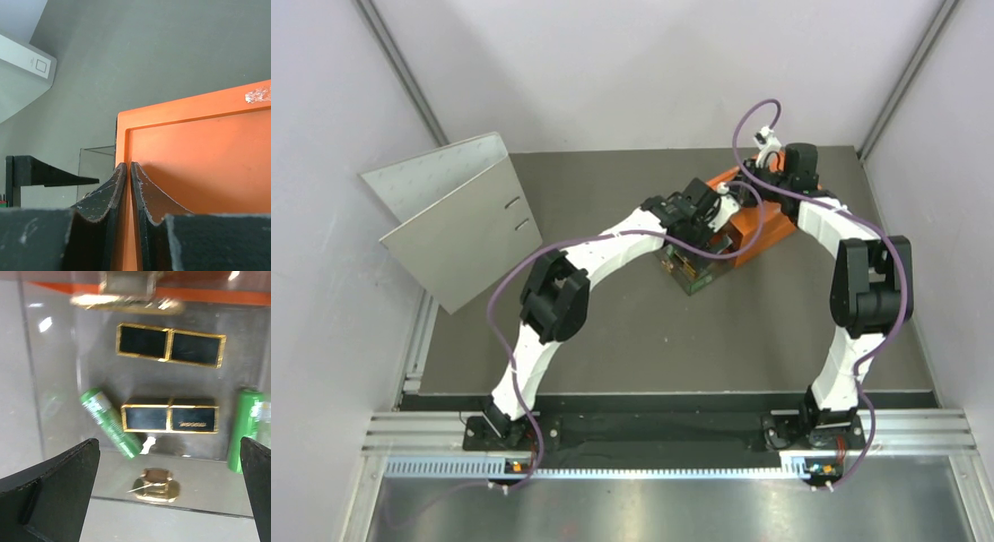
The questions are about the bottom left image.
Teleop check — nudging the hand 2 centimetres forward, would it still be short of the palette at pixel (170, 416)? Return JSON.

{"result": true}

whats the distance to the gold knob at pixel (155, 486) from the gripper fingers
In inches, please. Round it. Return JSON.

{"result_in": 2}

